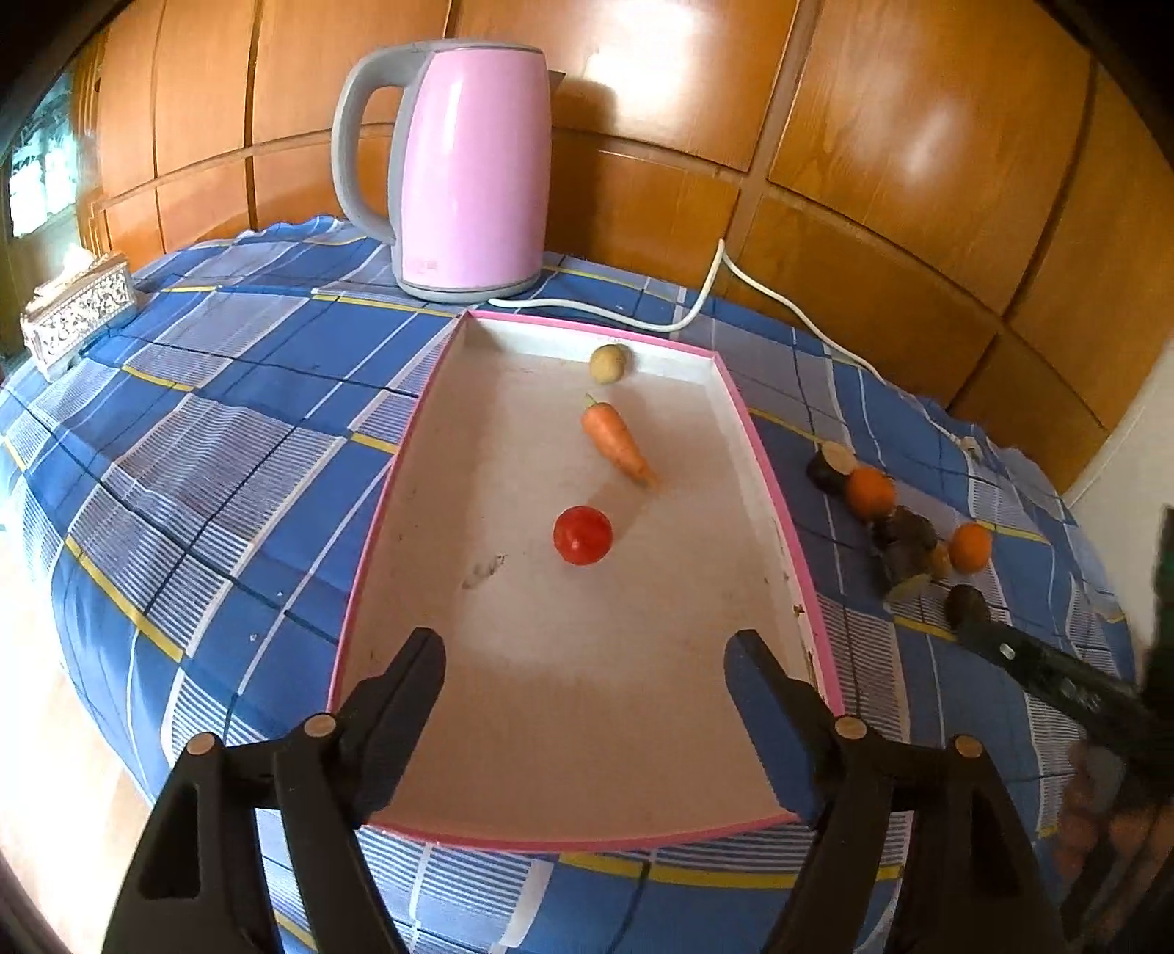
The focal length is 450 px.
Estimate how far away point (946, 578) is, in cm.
26.0
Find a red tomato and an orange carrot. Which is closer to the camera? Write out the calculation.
Red tomato: pixel (580, 528), depth: about 18.8 cm
Orange carrot: pixel (605, 425), depth: about 24.4 cm
Depths: 18.8 < 24.4
Answer: red tomato
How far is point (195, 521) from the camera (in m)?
0.17
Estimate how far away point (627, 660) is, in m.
0.18
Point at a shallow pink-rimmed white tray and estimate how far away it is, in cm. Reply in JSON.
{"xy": [585, 723], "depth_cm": 15.7}
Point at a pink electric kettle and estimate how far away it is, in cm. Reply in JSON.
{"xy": [470, 140], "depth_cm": 24.9}
